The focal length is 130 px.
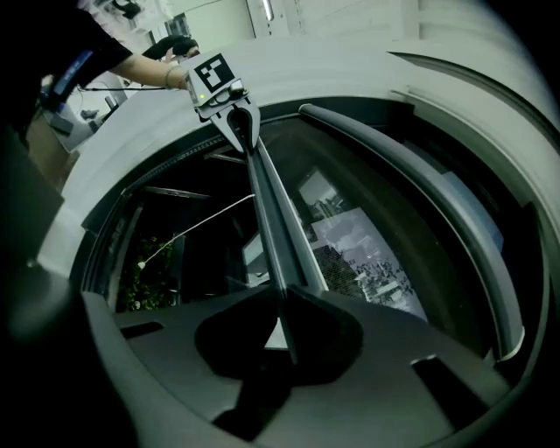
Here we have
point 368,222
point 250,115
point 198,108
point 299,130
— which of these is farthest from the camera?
point 299,130

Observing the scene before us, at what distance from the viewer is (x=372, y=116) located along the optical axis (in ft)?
1.458

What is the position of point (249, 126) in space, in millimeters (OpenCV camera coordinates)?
(-62, -187, 229)

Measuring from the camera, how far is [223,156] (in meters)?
0.424

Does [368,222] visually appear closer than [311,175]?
Yes

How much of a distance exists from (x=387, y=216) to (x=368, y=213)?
0.025 meters

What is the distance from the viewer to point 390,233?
5.11 inches

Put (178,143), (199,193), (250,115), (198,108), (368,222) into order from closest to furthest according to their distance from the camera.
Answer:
(368,222) → (198,108) → (250,115) → (178,143) → (199,193)

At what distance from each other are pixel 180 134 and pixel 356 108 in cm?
69.5

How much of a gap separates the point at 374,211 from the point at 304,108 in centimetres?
39.7

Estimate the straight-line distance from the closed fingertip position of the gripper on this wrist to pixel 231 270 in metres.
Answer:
0.753

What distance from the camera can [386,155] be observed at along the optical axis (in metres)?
0.159

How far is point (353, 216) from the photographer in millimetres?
146

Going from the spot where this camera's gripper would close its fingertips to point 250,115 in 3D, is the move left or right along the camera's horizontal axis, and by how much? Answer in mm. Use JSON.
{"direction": "left", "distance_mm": 53}

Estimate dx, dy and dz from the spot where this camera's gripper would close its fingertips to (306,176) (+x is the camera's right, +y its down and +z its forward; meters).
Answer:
(0.047, -0.121, 0.091)

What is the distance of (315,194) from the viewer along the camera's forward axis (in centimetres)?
17.3

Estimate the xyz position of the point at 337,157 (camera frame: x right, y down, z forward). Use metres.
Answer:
(0.101, -0.113, 0.213)

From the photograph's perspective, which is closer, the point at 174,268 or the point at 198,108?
the point at 198,108

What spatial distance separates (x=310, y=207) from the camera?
6.39 inches

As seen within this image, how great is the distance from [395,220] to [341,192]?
78 mm

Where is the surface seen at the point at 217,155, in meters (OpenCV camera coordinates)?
(-0.223, -0.228, 0.412)

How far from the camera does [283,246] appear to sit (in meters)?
0.133

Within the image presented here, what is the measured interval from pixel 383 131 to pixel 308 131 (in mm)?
557

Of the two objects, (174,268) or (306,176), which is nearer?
(306,176)

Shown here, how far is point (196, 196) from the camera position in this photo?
506mm

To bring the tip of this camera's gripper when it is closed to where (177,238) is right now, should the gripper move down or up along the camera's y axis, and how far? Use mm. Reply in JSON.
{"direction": "down", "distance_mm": 49}

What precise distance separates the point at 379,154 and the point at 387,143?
23 mm
